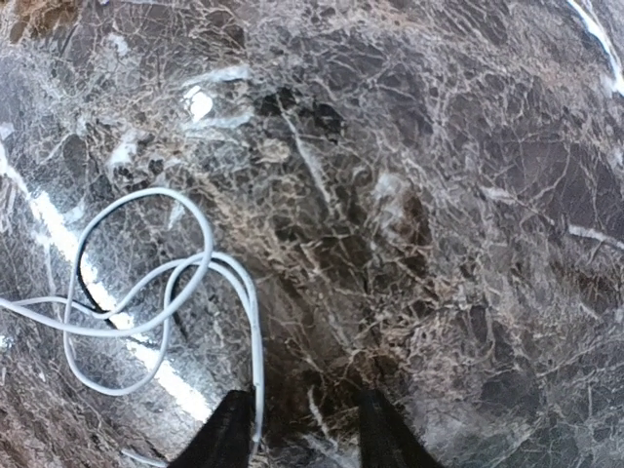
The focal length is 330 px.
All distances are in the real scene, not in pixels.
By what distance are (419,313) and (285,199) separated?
0.175ft

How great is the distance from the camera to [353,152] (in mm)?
97

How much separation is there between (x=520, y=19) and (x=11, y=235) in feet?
0.743

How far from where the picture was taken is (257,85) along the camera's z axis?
9.9 cm

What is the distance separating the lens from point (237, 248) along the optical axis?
0.324 ft

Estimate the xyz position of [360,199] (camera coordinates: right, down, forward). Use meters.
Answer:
(0.017, -0.010, 0.097)

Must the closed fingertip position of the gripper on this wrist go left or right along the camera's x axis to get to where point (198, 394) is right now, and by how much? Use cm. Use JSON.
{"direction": "left", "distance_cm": 3.5}

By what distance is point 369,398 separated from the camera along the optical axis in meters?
0.091

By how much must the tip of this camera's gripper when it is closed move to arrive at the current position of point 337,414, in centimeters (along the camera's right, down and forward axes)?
(1.1, 0.6, 0.3)

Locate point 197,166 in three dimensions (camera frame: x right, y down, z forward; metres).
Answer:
(-0.033, -0.021, 0.100)

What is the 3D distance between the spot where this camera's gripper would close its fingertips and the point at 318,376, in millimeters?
10

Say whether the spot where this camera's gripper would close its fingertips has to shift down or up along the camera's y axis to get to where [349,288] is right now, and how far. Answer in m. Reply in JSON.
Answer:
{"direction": "up", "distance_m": 0.036}

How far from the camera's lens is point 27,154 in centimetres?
10.3

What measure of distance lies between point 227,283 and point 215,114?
5.3cm

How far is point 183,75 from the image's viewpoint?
10.0cm

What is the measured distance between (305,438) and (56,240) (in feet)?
0.364

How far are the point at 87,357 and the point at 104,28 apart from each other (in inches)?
5.12

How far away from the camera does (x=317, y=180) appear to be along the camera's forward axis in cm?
9.8

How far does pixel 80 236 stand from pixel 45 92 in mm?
68

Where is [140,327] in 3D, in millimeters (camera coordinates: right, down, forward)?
(-54, 31, 100)

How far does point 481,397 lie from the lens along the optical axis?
3.72 inches

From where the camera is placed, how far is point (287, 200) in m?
0.098
